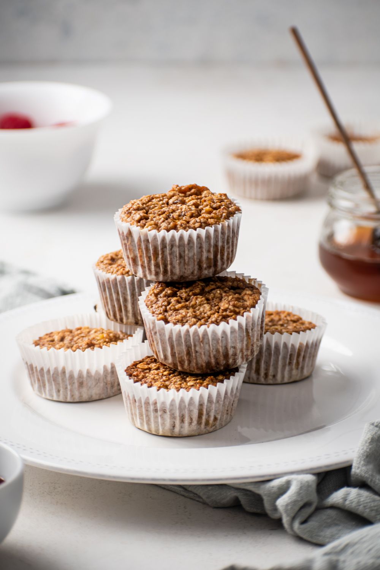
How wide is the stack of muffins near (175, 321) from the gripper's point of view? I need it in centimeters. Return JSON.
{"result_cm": 14.2}
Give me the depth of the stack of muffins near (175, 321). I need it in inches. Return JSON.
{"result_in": 23.7}
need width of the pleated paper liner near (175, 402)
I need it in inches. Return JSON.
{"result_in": 2.5}
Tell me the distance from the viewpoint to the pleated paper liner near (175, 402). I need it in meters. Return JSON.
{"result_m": 0.600}
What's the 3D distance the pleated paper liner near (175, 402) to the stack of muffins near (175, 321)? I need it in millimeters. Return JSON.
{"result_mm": 44}
